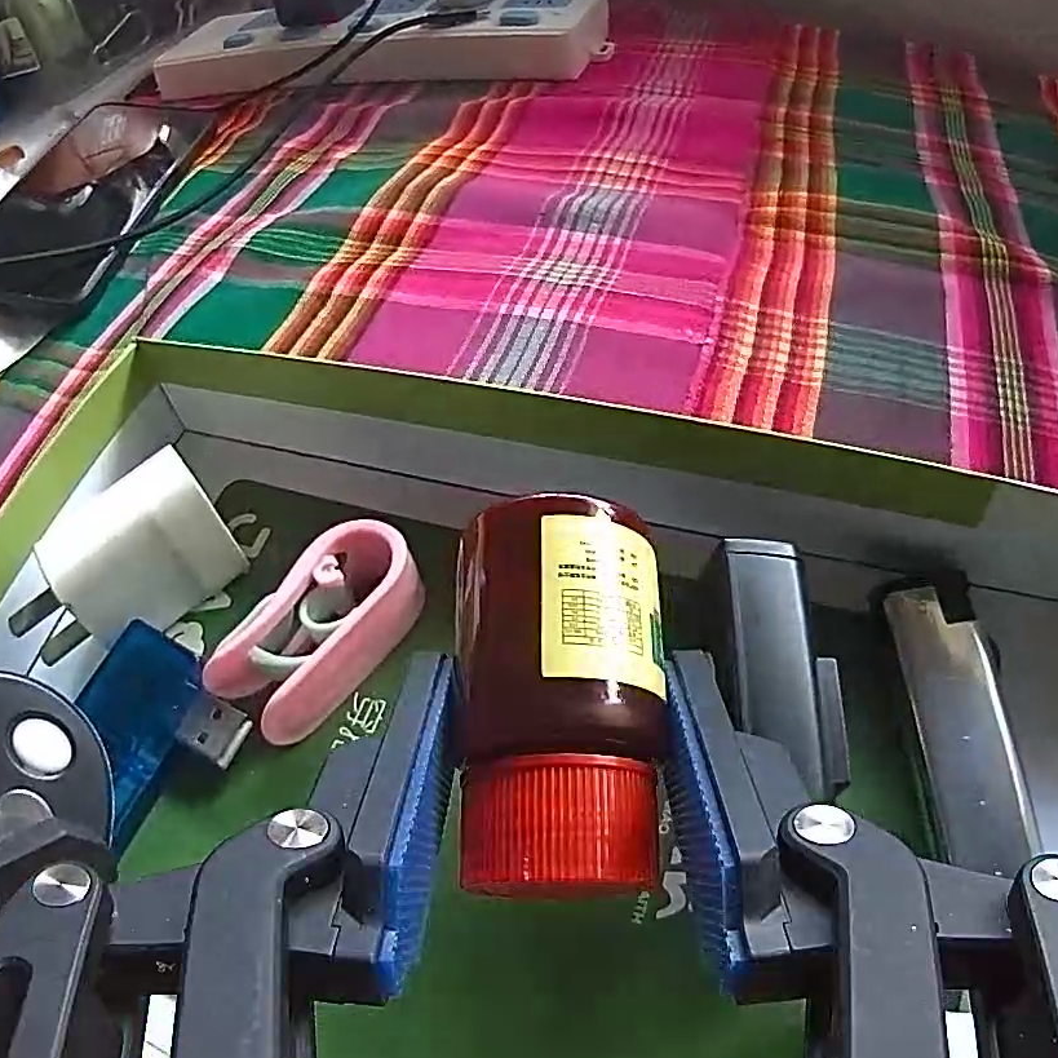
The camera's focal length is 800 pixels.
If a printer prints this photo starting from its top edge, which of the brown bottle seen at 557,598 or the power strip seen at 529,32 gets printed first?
the power strip
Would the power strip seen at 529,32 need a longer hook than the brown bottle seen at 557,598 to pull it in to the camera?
yes
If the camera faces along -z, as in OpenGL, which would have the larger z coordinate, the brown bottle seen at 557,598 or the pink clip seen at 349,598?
the brown bottle
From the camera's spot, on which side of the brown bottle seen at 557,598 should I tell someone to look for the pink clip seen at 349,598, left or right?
left
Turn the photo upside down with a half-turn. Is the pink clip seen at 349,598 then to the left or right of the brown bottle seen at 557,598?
right
